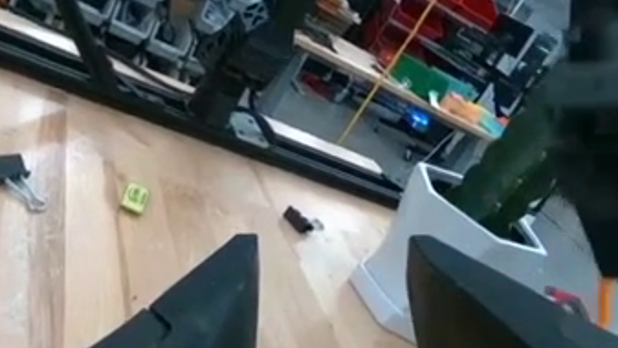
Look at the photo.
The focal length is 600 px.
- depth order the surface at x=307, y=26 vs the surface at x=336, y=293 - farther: The surface at x=307, y=26.
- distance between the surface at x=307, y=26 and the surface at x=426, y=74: 597 millimeters.
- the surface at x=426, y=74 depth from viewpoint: 2782 millimeters.
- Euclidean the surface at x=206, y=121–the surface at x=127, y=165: 173 millimeters.
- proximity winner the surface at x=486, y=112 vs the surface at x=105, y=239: The surface at x=105, y=239.
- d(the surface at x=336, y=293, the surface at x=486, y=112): 2723 millimeters.
